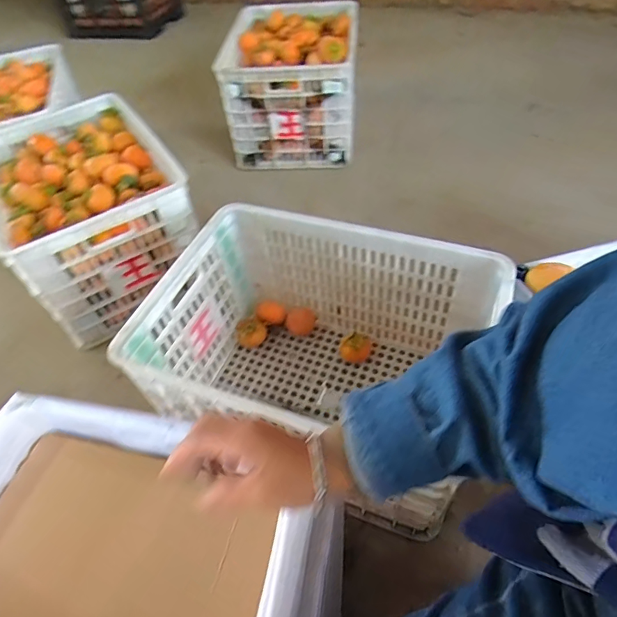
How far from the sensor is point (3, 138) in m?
0.961

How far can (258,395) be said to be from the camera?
82.0 centimetres

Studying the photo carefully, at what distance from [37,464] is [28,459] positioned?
0.015 meters

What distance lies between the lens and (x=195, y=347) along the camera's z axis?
767mm

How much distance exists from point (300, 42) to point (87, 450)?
1.091 meters

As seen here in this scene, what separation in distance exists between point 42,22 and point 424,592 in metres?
2.398

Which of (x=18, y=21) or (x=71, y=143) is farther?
(x=18, y=21)

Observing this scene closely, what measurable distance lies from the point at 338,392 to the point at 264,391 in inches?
5.29

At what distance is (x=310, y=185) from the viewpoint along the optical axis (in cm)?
127.0

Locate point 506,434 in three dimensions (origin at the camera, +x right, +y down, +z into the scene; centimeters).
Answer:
(13.2, 8.4, 30.1)

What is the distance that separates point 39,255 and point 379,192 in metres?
0.822

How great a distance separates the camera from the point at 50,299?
817 millimetres

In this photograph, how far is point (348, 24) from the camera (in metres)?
1.188

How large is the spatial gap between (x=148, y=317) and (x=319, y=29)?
102.7cm

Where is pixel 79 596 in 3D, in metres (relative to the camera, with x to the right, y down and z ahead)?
(-0.251, 0.315, 0.492)

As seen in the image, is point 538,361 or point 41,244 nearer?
point 538,361

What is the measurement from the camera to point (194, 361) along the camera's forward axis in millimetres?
772

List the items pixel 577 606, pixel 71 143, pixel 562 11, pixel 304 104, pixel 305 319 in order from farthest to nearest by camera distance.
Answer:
pixel 562 11 > pixel 304 104 > pixel 71 143 > pixel 305 319 > pixel 577 606

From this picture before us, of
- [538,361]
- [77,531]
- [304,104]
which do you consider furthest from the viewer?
[304,104]

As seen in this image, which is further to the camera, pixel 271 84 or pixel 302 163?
pixel 302 163

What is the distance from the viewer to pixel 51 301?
820 mm

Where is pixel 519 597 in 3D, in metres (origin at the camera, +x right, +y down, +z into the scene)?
(0.161, 0.219, 0.342)

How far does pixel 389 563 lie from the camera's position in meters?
0.649
